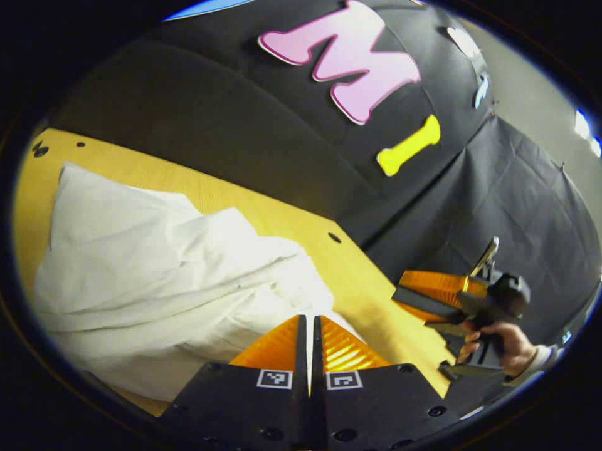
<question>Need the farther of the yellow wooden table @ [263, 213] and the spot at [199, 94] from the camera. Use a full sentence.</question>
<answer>Seen from the camera, of the yellow wooden table @ [263, 213] and the spot at [199, 94] the further one is the yellow wooden table @ [263, 213].</answer>
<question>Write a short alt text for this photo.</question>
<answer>A gripper points at a crumpled white cloth on a wooden table, with a hand holding a second gripper nearby.</answer>
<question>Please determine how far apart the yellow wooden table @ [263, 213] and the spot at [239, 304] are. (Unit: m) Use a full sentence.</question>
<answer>The segment joining the yellow wooden table @ [263, 213] and the spot at [239, 304] has a length of 0.301m.</answer>
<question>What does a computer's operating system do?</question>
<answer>It manages the computer's hardware and lets other programs run on it.</answer>
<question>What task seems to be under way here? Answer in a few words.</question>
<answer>Handling or folding fabric with handheld grippers</answer>
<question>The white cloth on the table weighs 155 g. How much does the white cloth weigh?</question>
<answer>155 g</answer>
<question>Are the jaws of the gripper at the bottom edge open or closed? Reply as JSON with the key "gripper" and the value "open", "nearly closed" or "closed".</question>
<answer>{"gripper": "nearly closed"}</answer>
